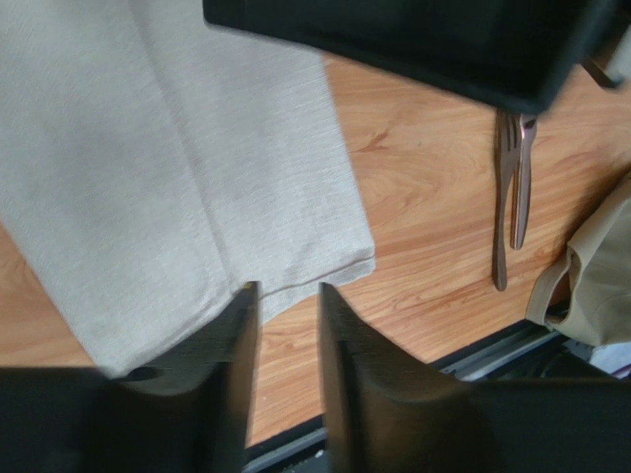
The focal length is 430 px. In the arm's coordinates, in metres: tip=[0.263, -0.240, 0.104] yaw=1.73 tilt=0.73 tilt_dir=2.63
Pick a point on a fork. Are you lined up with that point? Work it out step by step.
Fork: at (509, 153)
Spot straight below the gripper: (203, 225)
Offset right in the image ≈ 0.237 m
Offset up in the image ≈ 0.027 m
Image right, in the arm's axes = (cos(yaw), sin(yaw)) = (cos(1.73), sin(1.73)) = (-0.159, 0.987)
Image up, in the arm's axes = (-sin(yaw), cos(yaw)) = (-0.987, -0.159)
Move = offset right * image right + offset up * image up = 0.237 * (-0.159, 0.987) + 0.027 * (-0.987, -0.159) = (-0.064, 0.230) m
Target = tip + move = (0.263, -0.240) + (-0.064, 0.230) = (0.199, -0.010) m
Length of the move = sqrt((-0.064)^2 + 0.230^2) = 0.239 m
Lined up (within 0.02 m)? 0.239 >= 0.02, so no
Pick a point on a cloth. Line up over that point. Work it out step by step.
Cloth: at (135, 123)
Spot straight below the gripper: (203, 225)
Offset right in the image ≈ -0.030 m
Offset up in the image ≈ 0.052 m
Image right, in the arm's axes = (cos(yaw), sin(yaw)) = (cos(1.73), sin(1.73)) = (-0.159, 0.987)
Image up, in the arm's axes = (-sin(yaw), cos(yaw)) = (-0.987, -0.159)
Move = offset right * image right + offset up * image up = -0.030 * (-0.159, 0.987) + 0.052 * (-0.987, -0.159) = (-0.047, -0.038) m
Target = tip + move = (0.263, -0.240) + (-0.047, -0.038) = (0.216, -0.278) m
Length of the move = sqrt((-0.047)^2 + (-0.038)^2) = 0.060 m
Already lined up (within 0.02 m)? 0.060 >= 0.02, so no
